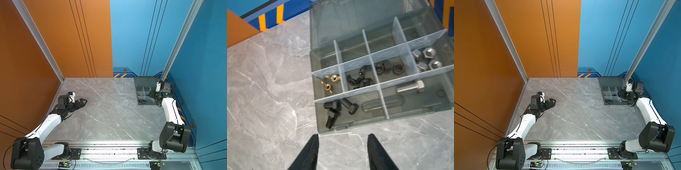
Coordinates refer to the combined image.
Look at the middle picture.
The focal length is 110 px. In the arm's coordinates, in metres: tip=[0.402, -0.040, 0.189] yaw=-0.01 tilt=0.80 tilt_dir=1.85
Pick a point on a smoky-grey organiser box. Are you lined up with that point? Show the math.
Smoky-grey organiser box: at (409, 114)
Where the gripper would land, going straight down: (360, 124)
Gap right in the image ≈ 0.096 m
Gap up in the image ≈ 0.017 m
Image right, in the arm's axes = (cos(yaw), sin(yaw)) = (cos(-0.01), sin(-0.01)) = (1.000, -0.010)
Image up, in the arm's axes = (-sin(yaw), cos(yaw)) = (0.010, 1.000)
Move = gap right × image right + gap up × image up = 0.096 × (1.000, -0.010) + 0.017 × (0.010, 1.000) = (0.096, 0.016) m
Target = tip + move = (0.402, -0.040) + (0.096, 0.016) = (0.498, -0.024) m
Distance to move = √(0.096² + 0.016²) = 0.097 m
Lined up (within 0.02 m)? 0.097 ≥ 0.02, so no
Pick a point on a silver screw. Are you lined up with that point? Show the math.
Silver screw: at (411, 86)
Where the gripper would land, going straight down: (360, 124)
Gap right in the image ≈ 0.108 m
Gap up in the image ≈ 0.070 m
Image right, in the arm's axes = (cos(yaw), sin(yaw)) = (cos(-0.01), sin(-0.01)) = (1.000, -0.010)
Image up, in the arm's axes = (-sin(yaw), cos(yaw)) = (0.010, 1.000)
Move = gap right × image right + gap up × image up = 0.108 × (1.000, -0.010) + 0.070 × (0.010, 1.000) = (0.109, 0.069) m
Target = tip + move = (0.402, -0.040) + (0.109, 0.069) = (0.511, 0.029) m
Distance to move = √(0.109² + 0.069²) = 0.129 m
Lined up (within 0.02 m)? 0.129 ≥ 0.02, so no
